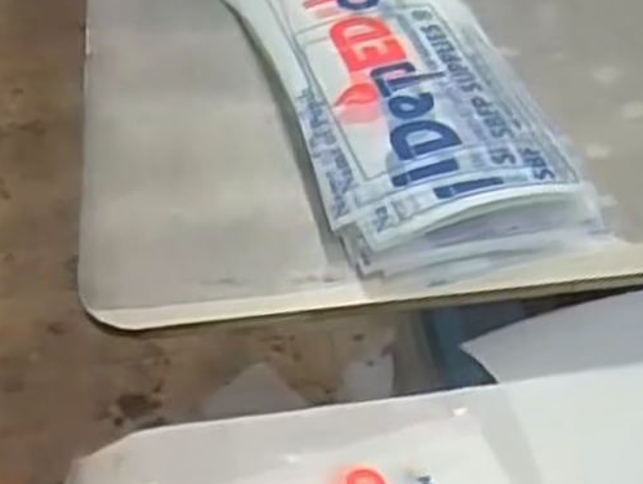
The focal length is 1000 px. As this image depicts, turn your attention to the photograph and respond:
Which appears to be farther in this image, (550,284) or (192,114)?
(192,114)

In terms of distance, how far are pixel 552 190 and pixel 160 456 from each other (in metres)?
0.215

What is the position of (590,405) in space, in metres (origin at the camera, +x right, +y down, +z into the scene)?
(0.110, 0.067, 0.411)

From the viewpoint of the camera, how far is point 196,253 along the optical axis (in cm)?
47.1

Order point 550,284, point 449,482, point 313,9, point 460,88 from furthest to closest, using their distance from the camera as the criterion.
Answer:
point 313,9 > point 460,88 > point 550,284 > point 449,482

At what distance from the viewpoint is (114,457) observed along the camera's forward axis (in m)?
0.390

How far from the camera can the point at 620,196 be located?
1.638ft

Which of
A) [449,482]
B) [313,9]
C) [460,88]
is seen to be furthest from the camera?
[313,9]

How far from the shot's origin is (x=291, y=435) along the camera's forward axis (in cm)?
39.8

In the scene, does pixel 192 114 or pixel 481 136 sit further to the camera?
pixel 192 114

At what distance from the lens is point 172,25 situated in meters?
0.616

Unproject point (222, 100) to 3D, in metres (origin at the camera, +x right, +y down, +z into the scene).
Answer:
(-0.056, -0.079, 0.554)

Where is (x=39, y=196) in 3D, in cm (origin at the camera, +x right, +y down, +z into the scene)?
(-46.8, -7.5, 165.4)

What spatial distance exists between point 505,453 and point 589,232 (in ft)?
0.431

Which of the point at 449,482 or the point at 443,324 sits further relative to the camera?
the point at 443,324

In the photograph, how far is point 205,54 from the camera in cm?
58.3

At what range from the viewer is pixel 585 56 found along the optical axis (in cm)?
58.1

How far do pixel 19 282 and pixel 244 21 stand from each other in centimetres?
102.3

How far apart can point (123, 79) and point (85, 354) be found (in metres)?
0.925

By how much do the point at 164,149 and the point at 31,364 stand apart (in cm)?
98.1

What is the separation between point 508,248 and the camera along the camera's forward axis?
461 millimetres

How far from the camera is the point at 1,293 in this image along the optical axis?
1502 mm
